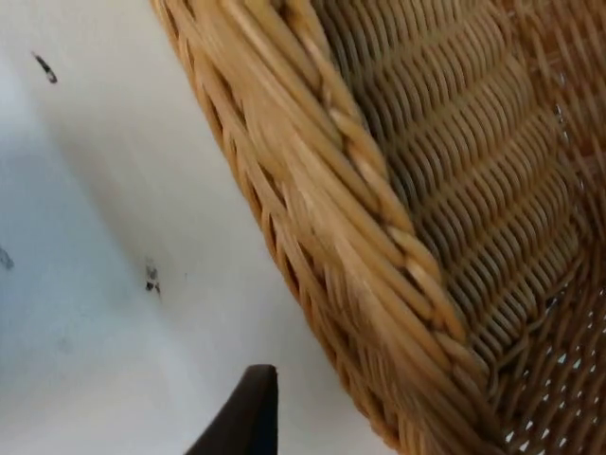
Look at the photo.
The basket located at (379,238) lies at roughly 10.9 centimetres from the camera.
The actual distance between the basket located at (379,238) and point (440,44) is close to 13.7 centimetres.
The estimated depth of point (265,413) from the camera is 9.1 centimetres.
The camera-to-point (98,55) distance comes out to 14.8 centimetres.
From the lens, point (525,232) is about 23.6 centimetres away.
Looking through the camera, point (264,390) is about 10.0 centimetres away.
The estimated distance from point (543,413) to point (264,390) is 13.1 centimetres.
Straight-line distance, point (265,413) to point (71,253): 7.2 centimetres.
